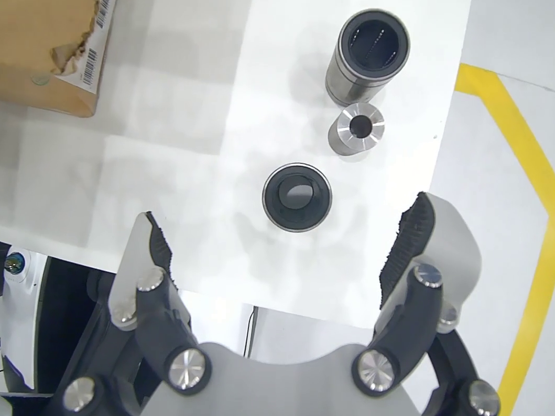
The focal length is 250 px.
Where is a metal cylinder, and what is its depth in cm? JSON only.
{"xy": [372, 49], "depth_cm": 20.2}
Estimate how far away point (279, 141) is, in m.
0.246
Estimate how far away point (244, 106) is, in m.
0.244
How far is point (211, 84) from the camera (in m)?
0.243
